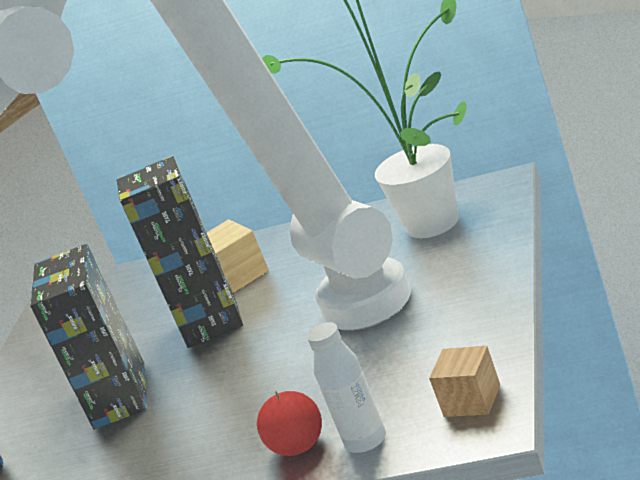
is the box near (179, 251) closer than 3 m to the camera
(1) No (2) Yes
=> 2
distance camera the bottle near (345, 390)
(1) 1.3 m (2) 2.1 m
=> 1
Which is further into the scene, pixel (157, 264) or pixel (528, 73)?
(1) pixel (528, 73) (2) pixel (157, 264)
=> 1
Along the viewing direction, how far away is the cube near (237, 254)?
(1) 1.7 m (2) 1.2 m
=> 1
How far from the camera would you say pixel (543, 96) is?
(1) 2.0 m (2) 4.4 m
=> 1
Depth estimate for pixel (135, 409), please.
(1) 1.6 m (2) 1.0 m (3) 0.6 m
=> 1
Which has more distance from the camera: pixel (397, 120) or pixel (425, 380)?
(1) pixel (397, 120) (2) pixel (425, 380)
=> 1
